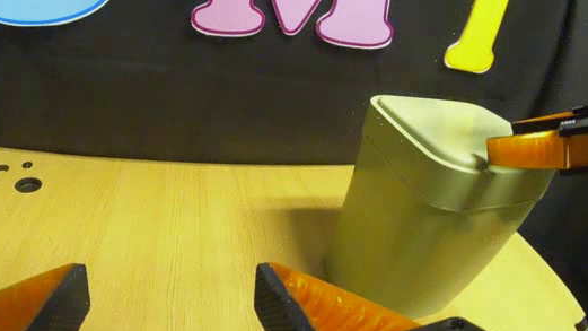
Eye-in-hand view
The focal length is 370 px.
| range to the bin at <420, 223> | 34 centimetres |
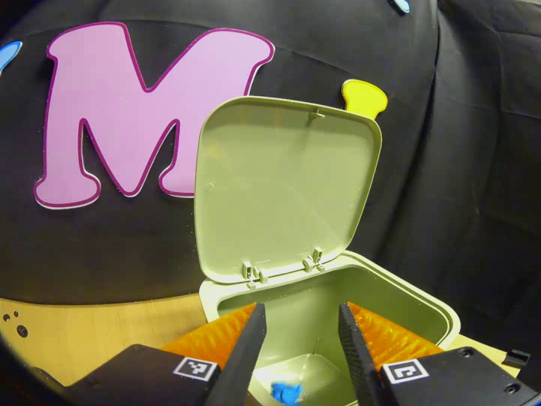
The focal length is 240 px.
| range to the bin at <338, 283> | 30 centimetres |
